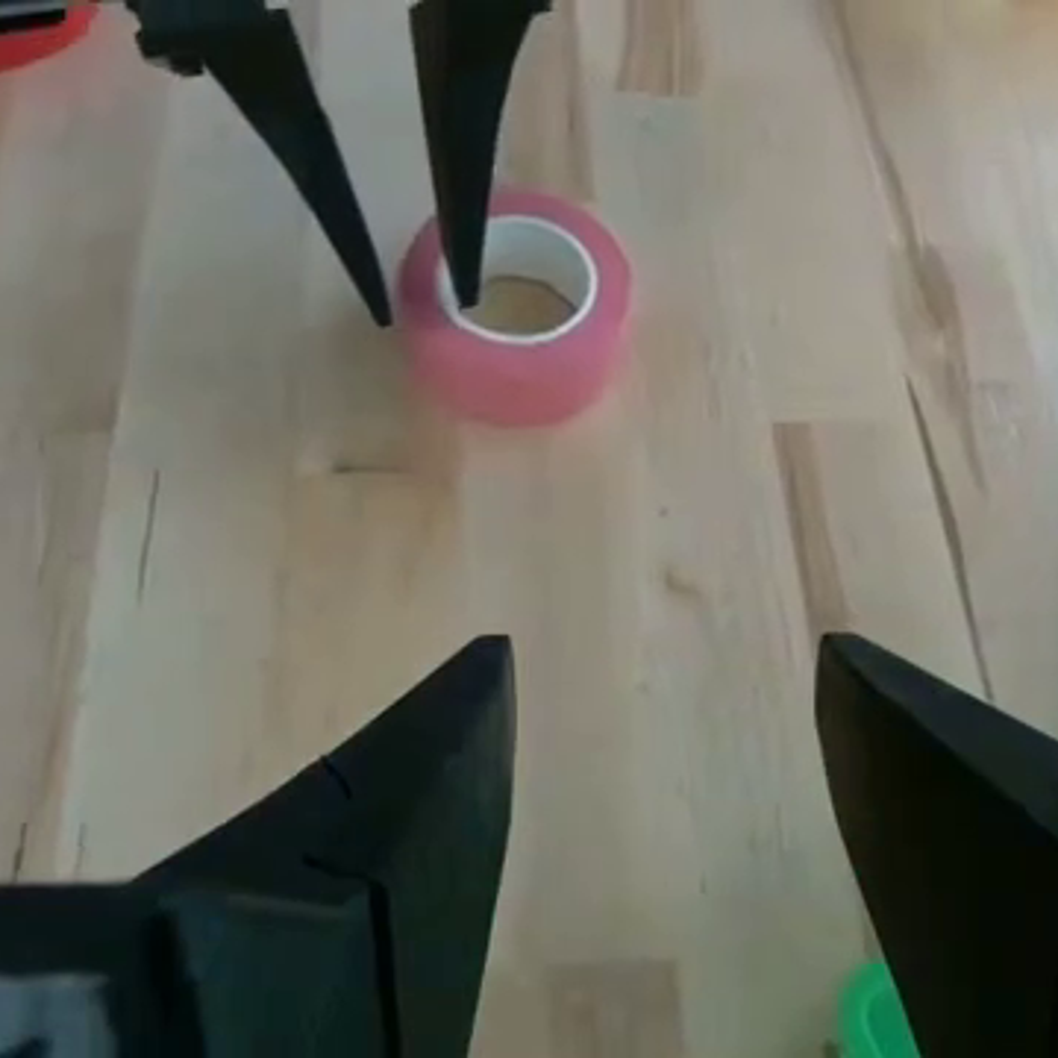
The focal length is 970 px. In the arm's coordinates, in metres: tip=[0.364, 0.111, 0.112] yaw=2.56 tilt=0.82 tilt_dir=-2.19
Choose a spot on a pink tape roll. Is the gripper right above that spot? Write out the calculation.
Pink tape roll: at (515, 380)
Spot straight below the gripper: (621, 844)
Error right in the picture: about -0.028 m
Error up in the picture: about 0.111 m
Picture right, in the arm's axes = (cos(yaw), sin(yaw)) = (cos(2.56), sin(2.56)) = (-0.836, 0.549)
Picture up, in the arm's axes = (-sin(yaw), cos(yaw)) = (-0.549, -0.836)
Move = error right * picture right + error up * picture up = -0.028 * (-0.836, 0.549) + 0.111 * (-0.549, -0.836) = (-0.038, -0.108) m
Target = tip + move = (0.364, 0.111) + (-0.038, -0.108) = (0.326, 0.003) m
Distance to move = sqrt((-0.038)^2 + (-0.108)^2) = 0.114 m
Lined up (within 0.02 m)? 0.114 >= 0.02, so no
